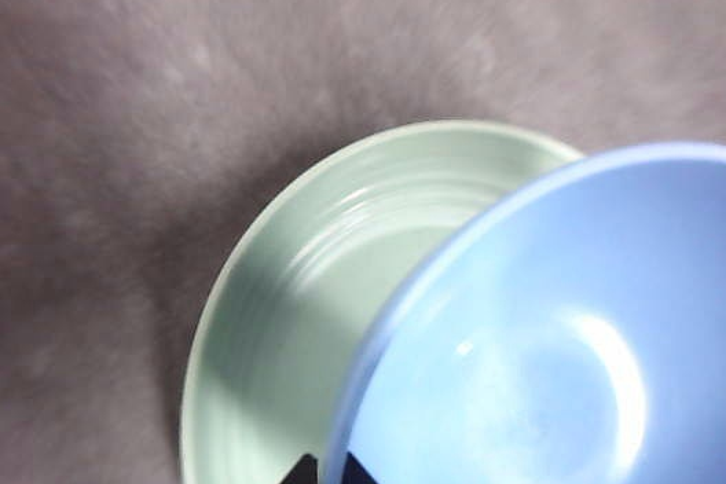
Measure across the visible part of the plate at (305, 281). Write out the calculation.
Physical size ~ 14.7 cm
Edge pixels: (181, 463), (472, 122)
Size in the image = sqrt((472 - 181)**2 + (463 - 122)**2) = 448 px
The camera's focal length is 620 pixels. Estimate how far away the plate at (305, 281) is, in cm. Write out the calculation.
Distance from the camera = focal length * physical size / size in the image = 620 * 14.7 / 448 = 20.3 cm
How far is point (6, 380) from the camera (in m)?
0.187
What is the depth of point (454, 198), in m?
0.230
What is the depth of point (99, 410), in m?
0.194
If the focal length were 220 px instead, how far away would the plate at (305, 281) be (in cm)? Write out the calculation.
Distance from the camera = focal length * physical size / size in the image = 220 * 14.7 / 448 = 7.2 cm
